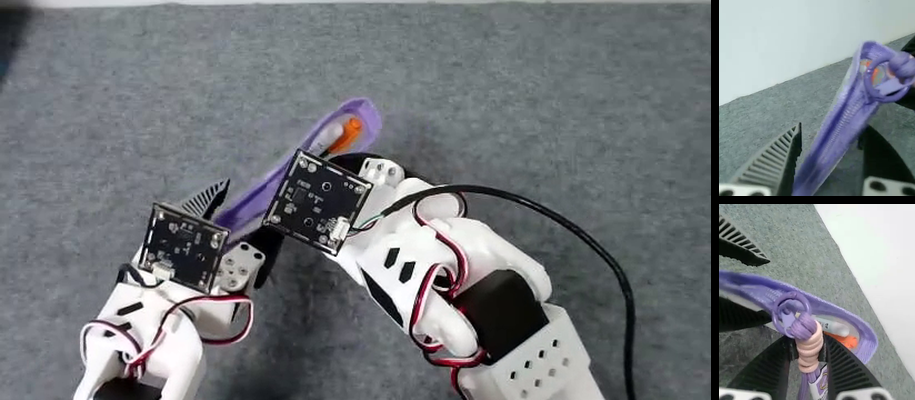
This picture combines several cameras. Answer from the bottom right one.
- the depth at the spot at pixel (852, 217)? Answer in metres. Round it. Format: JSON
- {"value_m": 0.48}
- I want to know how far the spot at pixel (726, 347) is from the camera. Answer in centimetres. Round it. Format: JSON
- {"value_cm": 28}
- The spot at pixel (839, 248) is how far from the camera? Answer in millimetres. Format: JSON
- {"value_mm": 535}
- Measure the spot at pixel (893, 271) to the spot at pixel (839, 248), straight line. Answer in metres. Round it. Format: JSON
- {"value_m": 0.17}
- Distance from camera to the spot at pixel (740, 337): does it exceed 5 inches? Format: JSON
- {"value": true}
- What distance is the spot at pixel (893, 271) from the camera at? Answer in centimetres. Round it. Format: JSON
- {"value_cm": 44}
